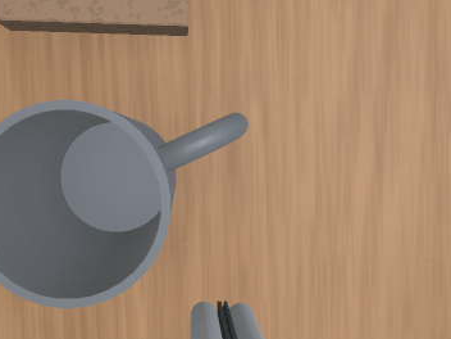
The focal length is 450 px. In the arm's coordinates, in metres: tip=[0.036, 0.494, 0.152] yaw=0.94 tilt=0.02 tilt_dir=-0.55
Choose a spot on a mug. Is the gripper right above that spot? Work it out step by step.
Mug: at (76, 198)
Spot straight below the gripper: (205, 242)
Gap right in the picture ≈ -0.072 m
Gap up in the picture ≈ 0.023 m
Picture right, in the arm's axes = (cos(yaw), sin(yaw)) = (cos(0.94), sin(0.94)) = (0.590, 0.808)
Picture up, in the arm's axes = (-sin(yaw), cos(yaw)) = (-0.808, 0.590)
Move = gap right × picture right + gap up × picture up = -0.072 × (0.590, 0.808) + 0.023 × (-0.808, 0.590) = (-0.061, -0.045) m
Target = tip + move = (0.036, 0.494) + (-0.061, -0.045) = (-0.025, 0.449) m
Length of the move = √((-0.061)² + (-0.045)²) = 0.076 m
Lined up (within 0.02 m)? 0.076 ≥ 0.02, so no
